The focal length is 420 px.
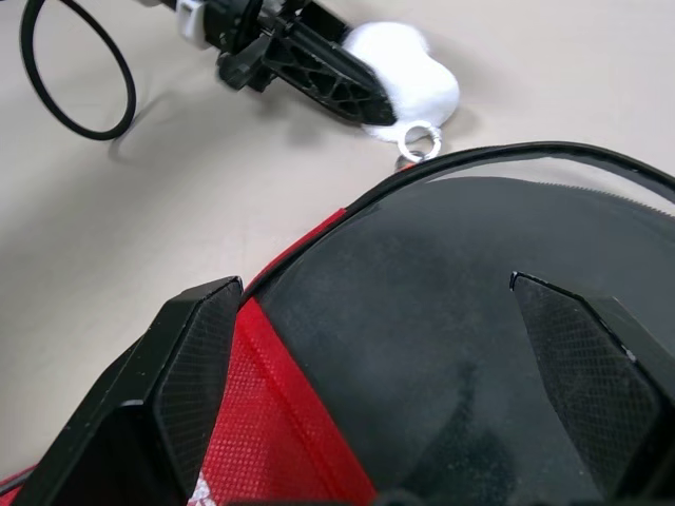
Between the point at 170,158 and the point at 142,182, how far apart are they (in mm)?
22

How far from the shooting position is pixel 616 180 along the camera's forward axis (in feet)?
0.62

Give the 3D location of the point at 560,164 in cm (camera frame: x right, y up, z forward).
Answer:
(11.0, 4.2, 19.8)

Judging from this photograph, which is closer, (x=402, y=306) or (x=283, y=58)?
(x=402, y=306)

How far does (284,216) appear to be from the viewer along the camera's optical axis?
0.677 ft

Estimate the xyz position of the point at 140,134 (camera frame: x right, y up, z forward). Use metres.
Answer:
(-0.119, 0.074, 0.258)

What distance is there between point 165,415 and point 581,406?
7.3cm

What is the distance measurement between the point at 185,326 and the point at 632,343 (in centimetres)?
7.5

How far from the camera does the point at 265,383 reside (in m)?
0.13

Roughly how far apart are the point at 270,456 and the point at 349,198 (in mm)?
127

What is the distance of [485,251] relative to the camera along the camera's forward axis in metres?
0.17

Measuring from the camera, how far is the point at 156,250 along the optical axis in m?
0.20

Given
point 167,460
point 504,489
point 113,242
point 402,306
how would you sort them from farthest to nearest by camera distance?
point 113,242 → point 402,306 → point 504,489 → point 167,460

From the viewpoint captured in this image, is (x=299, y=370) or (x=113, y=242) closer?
(x=299, y=370)

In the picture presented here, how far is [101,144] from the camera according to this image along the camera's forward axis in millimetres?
253

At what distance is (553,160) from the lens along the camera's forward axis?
0.20 metres

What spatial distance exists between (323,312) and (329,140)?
0.12 meters

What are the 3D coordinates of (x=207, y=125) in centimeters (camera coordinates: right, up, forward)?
(-7.7, 7.9, 25.8)

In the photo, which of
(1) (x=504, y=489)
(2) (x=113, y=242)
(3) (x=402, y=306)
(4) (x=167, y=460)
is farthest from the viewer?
(2) (x=113, y=242)

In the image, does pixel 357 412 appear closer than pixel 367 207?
Yes

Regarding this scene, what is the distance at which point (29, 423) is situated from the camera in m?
0.15

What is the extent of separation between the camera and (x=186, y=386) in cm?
7.0
